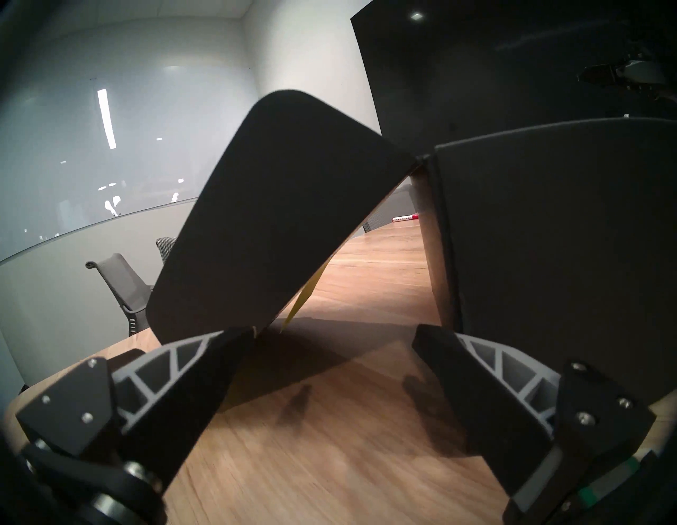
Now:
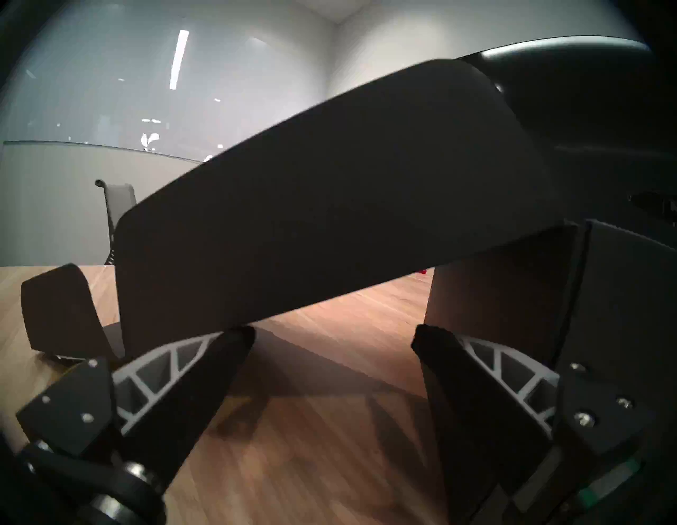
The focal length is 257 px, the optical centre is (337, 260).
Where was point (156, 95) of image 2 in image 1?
[101, 161]
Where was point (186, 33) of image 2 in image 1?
[104, 91]
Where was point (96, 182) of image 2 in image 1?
[87, 265]
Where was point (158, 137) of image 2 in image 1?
[120, 198]
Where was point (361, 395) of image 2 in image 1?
[408, 344]
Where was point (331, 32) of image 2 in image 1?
[238, 28]
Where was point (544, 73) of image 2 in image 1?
out of view
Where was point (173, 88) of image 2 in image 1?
[113, 147]
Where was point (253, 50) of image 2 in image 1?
[172, 78]
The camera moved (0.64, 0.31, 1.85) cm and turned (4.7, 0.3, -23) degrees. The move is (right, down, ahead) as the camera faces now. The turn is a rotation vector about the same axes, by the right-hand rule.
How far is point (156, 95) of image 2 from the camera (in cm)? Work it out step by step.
In image 1: (101, 161)
Lens distortion: too large to triangulate
Depth ≈ 168.7 cm
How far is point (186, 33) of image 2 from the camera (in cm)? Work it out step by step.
In image 1: (104, 91)
Lens distortion: too large to triangulate
Depth ≈ 166.8 cm
